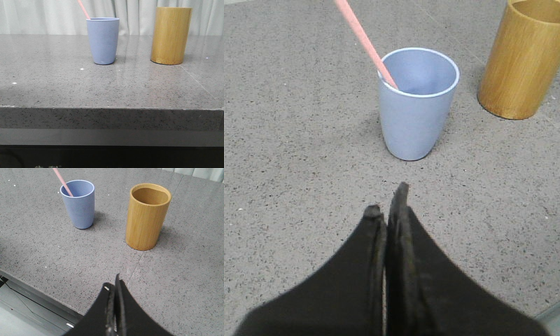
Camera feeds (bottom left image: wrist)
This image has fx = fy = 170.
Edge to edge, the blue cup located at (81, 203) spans 3 inches.
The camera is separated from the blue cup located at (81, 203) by 15 inches.
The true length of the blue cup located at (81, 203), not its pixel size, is 5 inches.
